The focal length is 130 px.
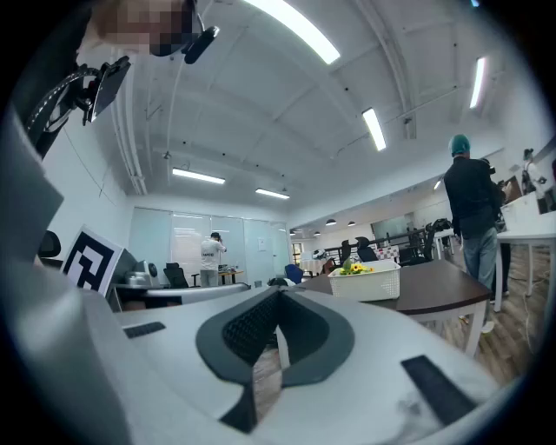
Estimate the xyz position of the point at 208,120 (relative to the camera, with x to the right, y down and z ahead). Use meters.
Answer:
(-1.461, -2.075, 2.149)

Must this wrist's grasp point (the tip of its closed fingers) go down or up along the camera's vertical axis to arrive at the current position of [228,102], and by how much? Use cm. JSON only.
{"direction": "up", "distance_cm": 225.0}

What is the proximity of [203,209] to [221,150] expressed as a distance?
5.776 feet

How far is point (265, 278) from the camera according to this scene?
14.003 feet

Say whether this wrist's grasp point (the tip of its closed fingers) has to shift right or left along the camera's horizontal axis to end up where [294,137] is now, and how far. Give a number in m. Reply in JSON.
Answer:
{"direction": "right", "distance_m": 0.372}

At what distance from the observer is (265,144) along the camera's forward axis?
305.5 cm

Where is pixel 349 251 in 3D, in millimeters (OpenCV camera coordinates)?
(1855, 837, 3148)

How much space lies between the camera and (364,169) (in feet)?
11.33

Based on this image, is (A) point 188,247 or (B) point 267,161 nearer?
(A) point 188,247

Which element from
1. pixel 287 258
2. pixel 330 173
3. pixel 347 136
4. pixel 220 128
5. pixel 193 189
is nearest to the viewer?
pixel 220 128

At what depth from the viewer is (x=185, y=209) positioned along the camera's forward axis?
325.8 cm

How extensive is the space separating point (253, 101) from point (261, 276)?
15.615 ft

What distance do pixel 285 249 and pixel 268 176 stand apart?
2878 millimetres

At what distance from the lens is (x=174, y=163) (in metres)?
2.87

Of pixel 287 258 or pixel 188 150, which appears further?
pixel 287 258

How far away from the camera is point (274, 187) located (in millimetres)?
4835

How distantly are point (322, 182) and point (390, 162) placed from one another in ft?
7.59

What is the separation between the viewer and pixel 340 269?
2.581 feet

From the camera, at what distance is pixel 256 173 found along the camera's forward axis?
3.80m

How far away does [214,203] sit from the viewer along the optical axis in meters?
3.85

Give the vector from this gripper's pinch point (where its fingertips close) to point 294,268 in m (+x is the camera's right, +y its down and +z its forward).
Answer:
(0.303, 0.863, 2.231)

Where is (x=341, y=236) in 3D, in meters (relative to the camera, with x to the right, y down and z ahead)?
(3.249, 0.884, 6.364)

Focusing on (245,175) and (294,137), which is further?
(245,175)

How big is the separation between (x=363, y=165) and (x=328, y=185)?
1337 millimetres

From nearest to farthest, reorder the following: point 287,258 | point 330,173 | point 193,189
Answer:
1. point 193,189
2. point 330,173
3. point 287,258

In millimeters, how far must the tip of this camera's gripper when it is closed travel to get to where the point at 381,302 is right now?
638

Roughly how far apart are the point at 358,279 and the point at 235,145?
3.54 m
